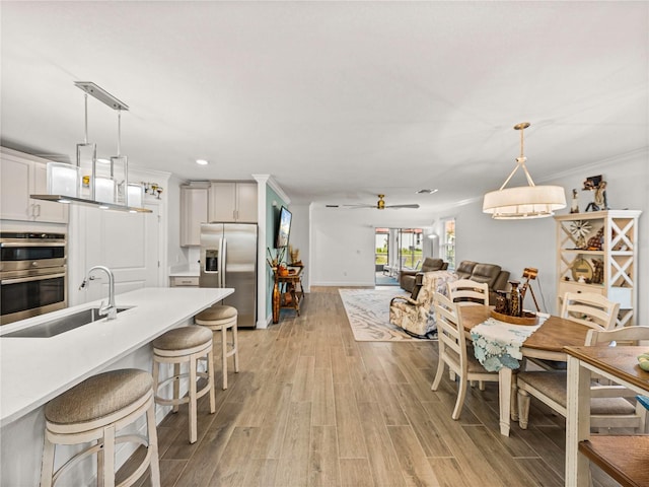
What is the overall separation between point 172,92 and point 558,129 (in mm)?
3200

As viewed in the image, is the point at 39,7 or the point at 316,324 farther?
the point at 316,324

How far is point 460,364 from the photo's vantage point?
225cm

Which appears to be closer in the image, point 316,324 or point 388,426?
point 388,426

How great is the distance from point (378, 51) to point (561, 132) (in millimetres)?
2187

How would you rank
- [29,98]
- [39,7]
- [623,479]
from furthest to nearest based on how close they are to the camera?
1. [29,98]
2. [39,7]
3. [623,479]

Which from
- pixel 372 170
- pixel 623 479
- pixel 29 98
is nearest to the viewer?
pixel 623 479

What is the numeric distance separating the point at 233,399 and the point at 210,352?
0.64 metres

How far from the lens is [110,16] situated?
1.24m

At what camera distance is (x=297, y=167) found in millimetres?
3852

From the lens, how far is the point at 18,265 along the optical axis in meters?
2.76

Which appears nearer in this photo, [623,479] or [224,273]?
[623,479]

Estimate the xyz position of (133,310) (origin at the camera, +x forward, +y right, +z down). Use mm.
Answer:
(1983, -1389, 490)

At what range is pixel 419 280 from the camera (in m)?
4.46

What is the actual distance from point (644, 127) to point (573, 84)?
1.45m

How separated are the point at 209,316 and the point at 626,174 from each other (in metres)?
5.06

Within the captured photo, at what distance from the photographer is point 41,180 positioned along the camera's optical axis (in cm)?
304

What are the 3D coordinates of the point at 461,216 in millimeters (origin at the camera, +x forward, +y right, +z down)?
(7328, 3690, -722)

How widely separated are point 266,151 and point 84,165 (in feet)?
8.35

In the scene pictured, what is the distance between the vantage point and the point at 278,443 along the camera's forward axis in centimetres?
194

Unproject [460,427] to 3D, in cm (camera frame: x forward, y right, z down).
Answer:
(212, 106, 143)

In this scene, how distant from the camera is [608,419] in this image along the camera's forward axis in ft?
5.45

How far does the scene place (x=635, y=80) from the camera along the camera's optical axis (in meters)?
1.71
